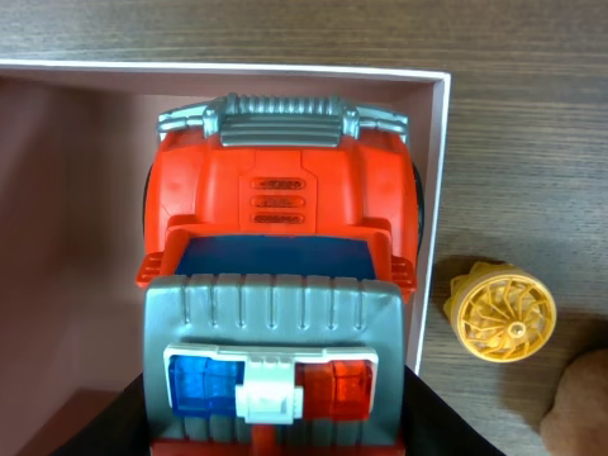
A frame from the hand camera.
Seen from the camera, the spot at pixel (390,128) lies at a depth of 8.5 centimeters.
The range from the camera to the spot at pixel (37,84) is 19.3 centimeters.
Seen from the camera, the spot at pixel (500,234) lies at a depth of 23.7 centimeters.
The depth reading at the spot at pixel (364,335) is 6.2 centimeters.
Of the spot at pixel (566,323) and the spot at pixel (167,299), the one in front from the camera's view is the spot at pixel (167,299).
